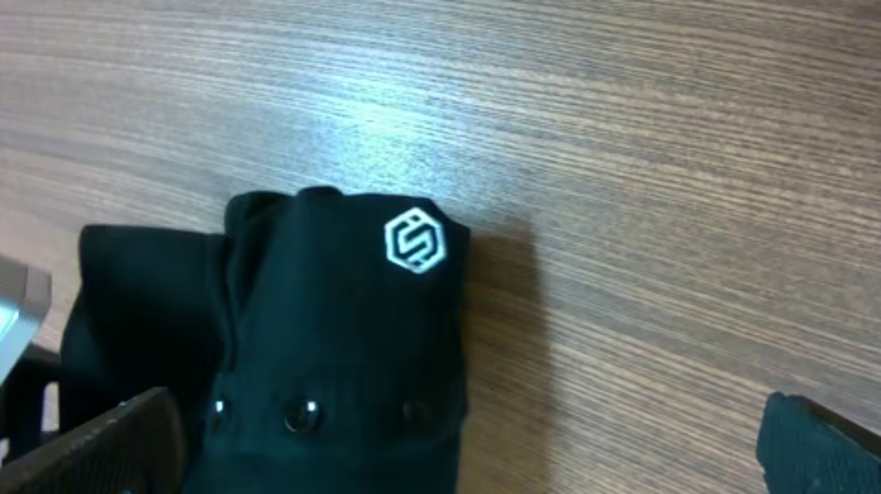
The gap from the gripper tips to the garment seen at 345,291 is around 12 centimeters.
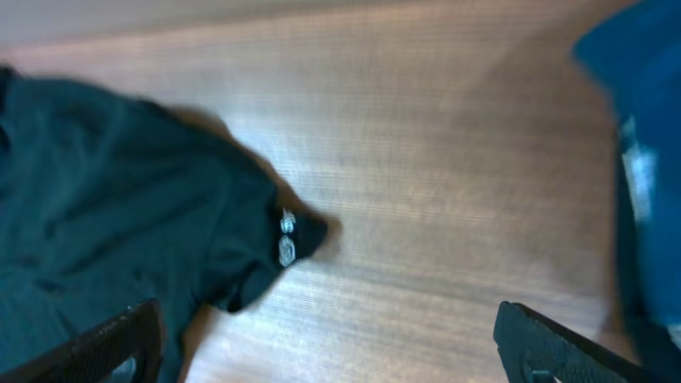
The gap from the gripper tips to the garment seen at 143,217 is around 33 centimeters.
